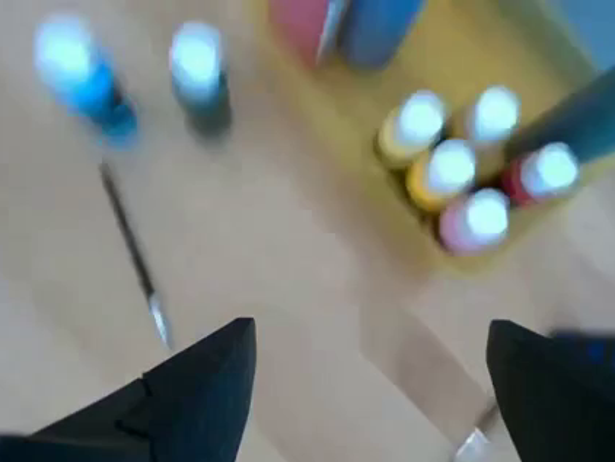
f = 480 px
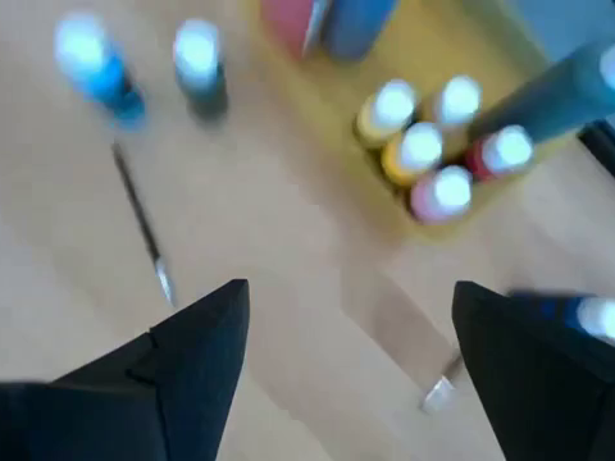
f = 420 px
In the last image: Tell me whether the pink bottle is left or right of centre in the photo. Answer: right
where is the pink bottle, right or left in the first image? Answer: right
